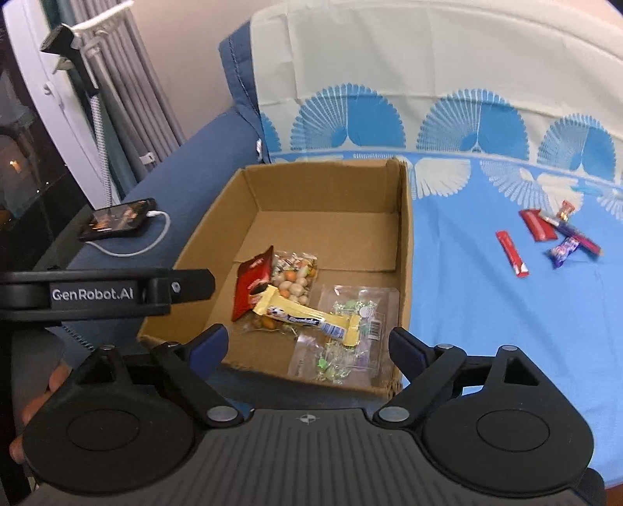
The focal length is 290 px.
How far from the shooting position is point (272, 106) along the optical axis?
62.0 cm

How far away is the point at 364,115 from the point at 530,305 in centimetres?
50.8

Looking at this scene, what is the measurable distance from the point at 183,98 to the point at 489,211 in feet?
3.38

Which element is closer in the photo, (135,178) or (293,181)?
(293,181)

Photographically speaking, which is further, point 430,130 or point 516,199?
point 430,130

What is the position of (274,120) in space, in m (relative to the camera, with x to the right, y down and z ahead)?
(-0.083, -0.338, 0.641)

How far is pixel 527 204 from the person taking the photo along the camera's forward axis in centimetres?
45.3

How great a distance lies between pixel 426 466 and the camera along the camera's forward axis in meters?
0.04

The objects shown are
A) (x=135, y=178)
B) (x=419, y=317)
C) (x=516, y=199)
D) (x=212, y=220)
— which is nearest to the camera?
(x=419, y=317)

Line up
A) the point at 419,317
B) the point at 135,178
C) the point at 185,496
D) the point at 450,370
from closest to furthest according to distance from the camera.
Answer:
the point at 185,496 → the point at 450,370 → the point at 419,317 → the point at 135,178

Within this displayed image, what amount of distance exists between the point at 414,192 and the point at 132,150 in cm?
81.7

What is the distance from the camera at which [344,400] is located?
0.771 feet

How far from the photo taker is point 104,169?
0.65m

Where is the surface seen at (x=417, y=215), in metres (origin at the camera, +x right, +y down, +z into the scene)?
(0.197, -0.083, 0.504)

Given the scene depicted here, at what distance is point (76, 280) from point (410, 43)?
661 mm

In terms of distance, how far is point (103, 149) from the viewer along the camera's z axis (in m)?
0.63

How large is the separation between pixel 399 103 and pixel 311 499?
0.67m

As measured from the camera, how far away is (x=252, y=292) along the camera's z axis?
1.300 feet

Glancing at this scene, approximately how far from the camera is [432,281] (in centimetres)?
40.8

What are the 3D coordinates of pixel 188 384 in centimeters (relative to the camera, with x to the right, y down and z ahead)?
(-3.2, 3.3, 6.7)

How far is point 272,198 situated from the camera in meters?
0.53

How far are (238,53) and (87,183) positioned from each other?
797mm

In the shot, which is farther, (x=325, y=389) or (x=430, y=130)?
(x=430, y=130)
